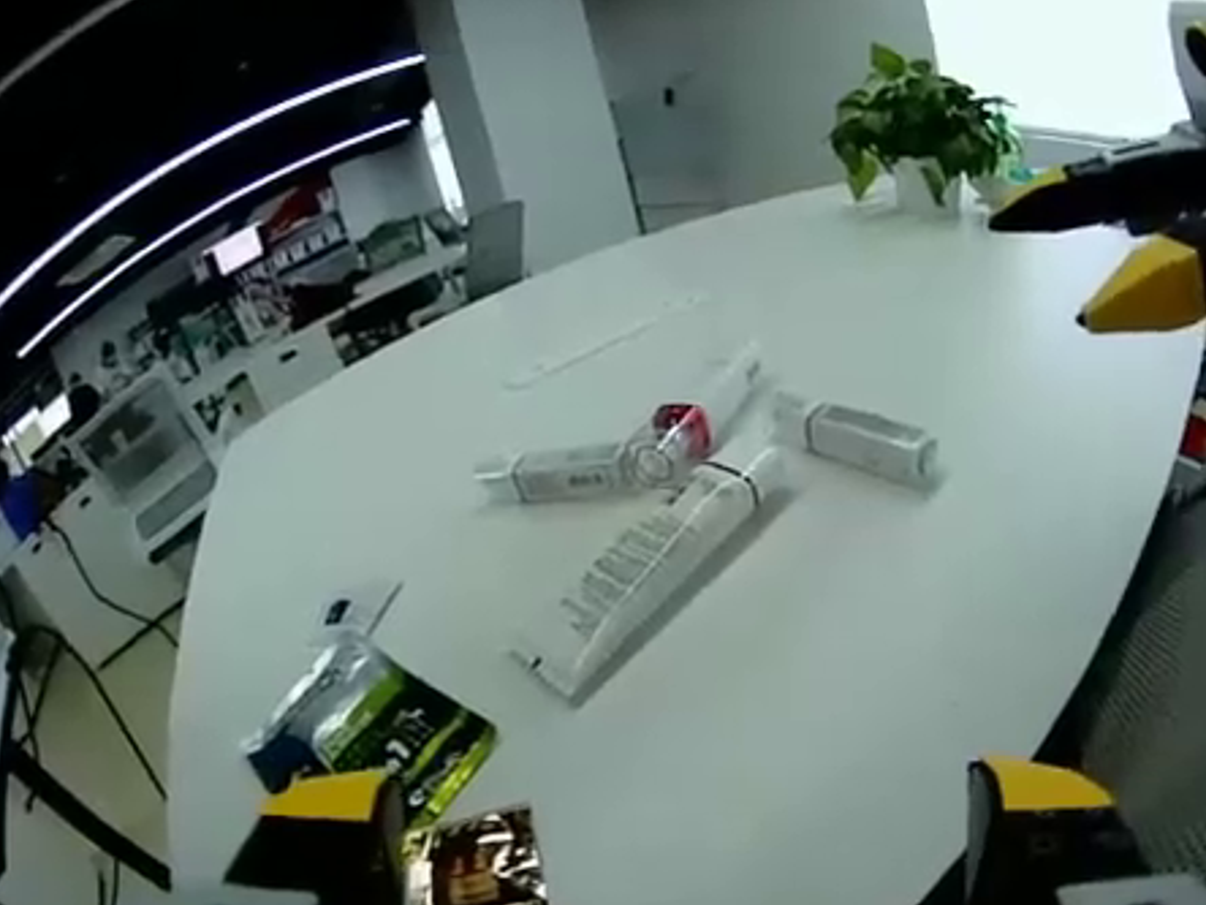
Q1. Does a push to the right in the image carry the potted plant toward or away from the short white tube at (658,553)?
A1. away from

Q2. To bring the potted plant to the middle of the view, should the image content be dragged right or left?
A2. left

Q3. One person says the short white tube is left of the gold packet at (476,879) in the camera view; another says right. Which word did the correct person use: left or right?
A3. right

Q4. If a cord tied at the lens exactly reached the short white tube, would it be too short for the potted plant?
A4. yes

